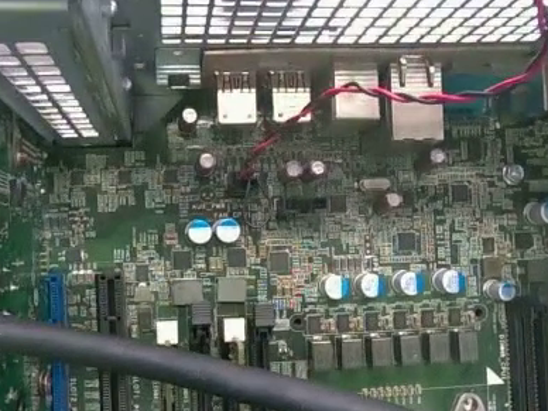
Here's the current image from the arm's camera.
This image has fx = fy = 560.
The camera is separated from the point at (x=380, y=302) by 0.200 m.
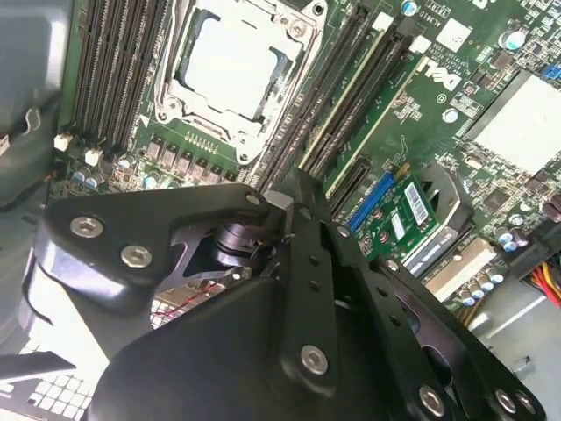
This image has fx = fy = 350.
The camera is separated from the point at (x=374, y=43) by 0.177 m.
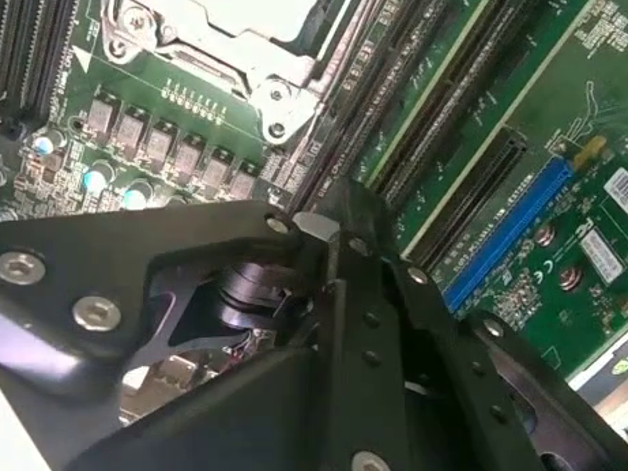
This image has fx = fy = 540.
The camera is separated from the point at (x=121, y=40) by 0.167 m.
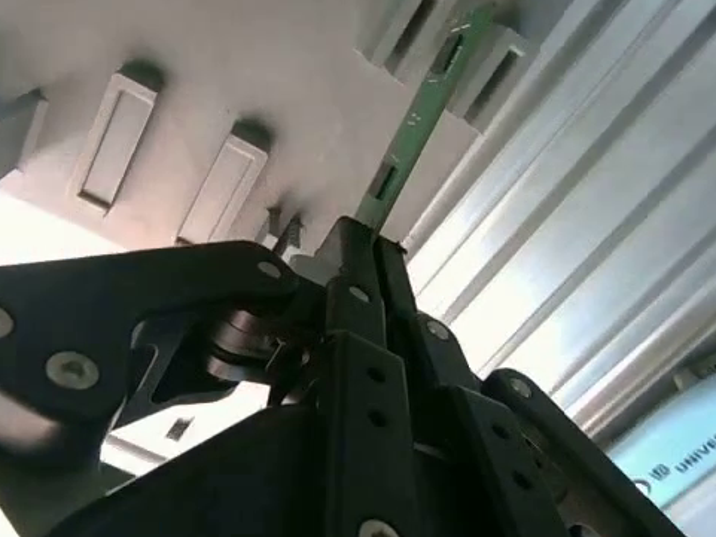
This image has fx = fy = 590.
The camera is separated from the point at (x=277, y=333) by 0.112 m.
